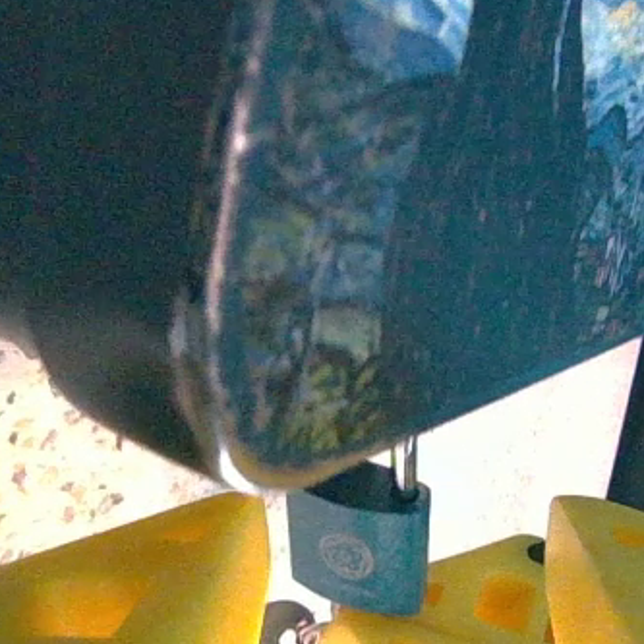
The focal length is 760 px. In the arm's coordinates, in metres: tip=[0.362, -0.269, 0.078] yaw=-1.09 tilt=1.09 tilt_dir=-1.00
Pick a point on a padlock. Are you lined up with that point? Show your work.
Padlock: pixel (360, 526)
Where the gripper would land if lowered vertically: (51, 394)
Error right in the picture: about 0.017 m
Error up in the picture: about -0.020 m
Picture right, in the arm's axes = (cos(yaw), sin(yaw)) = (cos(-1.09), sin(-1.09)) = (0.462, -0.887)
Picture up, in the arm's axes = (-sin(yaw), cos(yaw)) = (0.887, 0.462)
Move = error right * picture right + error up * picture up = 0.017 * (0.462, -0.887) + (-0.020) * (0.887, 0.462) = (-0.010, -0.024) m
Target = tip + move = (0.362, -0.269) + (-0.010, -0.024) = (0.352, -0.293) m
Distance to move = sqrt((-0.010)^2 + (-0.024)^2) = 0.026 m
Lined up (within 0.02 m)? 0.026 >= 0.02, so no
